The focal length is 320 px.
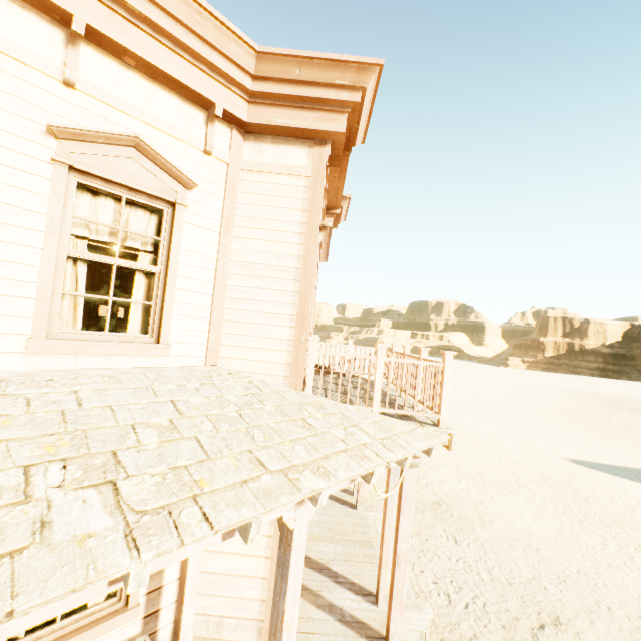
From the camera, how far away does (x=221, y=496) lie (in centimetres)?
216

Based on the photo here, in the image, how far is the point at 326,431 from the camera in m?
3.43

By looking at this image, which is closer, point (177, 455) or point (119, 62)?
point (177, 455)

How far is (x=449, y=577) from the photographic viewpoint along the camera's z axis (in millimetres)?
6344

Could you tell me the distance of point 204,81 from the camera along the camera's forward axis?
380 cm

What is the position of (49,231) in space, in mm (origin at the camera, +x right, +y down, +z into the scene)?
(-2549, -834, 3016)

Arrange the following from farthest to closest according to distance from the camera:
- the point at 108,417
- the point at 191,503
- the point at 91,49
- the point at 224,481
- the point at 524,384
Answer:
the point at 524,384 → the point at 91,49 → the point at 108,417 → the point at 224,481 → the point at 191,503

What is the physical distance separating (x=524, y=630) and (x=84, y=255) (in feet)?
27.7

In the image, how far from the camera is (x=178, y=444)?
255 centimetres

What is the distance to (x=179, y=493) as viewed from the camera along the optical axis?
6.84 ft

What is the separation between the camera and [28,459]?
6.57 feet

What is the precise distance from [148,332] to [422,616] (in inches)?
228

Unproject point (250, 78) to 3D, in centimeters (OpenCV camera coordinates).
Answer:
(-88, -307, 406)

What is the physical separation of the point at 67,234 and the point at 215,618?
4.99 metres

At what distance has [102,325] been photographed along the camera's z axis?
40.2 feet

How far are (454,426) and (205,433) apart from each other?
18.5 m

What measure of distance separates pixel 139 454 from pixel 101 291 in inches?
483

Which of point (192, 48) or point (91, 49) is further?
point (192, 48)

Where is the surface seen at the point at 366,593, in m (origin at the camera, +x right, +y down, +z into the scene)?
(0.74, 4.42, 5.20)

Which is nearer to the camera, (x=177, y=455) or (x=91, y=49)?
(x=177, y=455)

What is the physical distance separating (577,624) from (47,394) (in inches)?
341

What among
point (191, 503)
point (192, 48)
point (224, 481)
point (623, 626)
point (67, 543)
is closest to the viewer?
point (67, 543)

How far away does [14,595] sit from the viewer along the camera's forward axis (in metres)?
1.33
